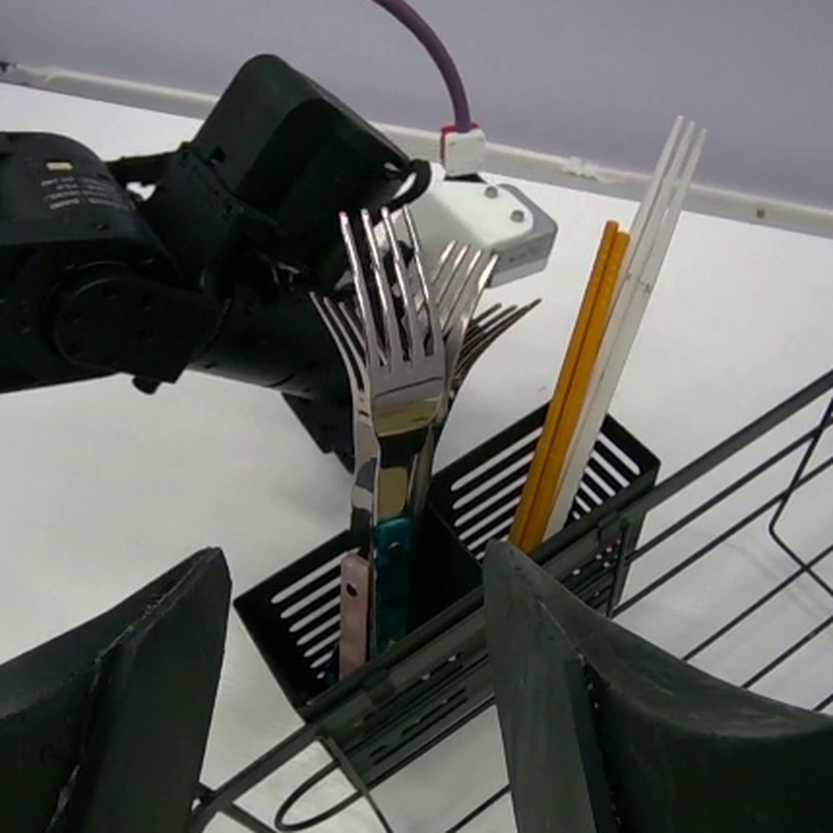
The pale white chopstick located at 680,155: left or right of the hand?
right
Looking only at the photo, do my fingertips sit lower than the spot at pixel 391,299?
Yes.
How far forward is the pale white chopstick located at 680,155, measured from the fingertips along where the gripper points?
5.9 in more.
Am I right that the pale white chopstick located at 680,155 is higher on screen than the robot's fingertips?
Yes.
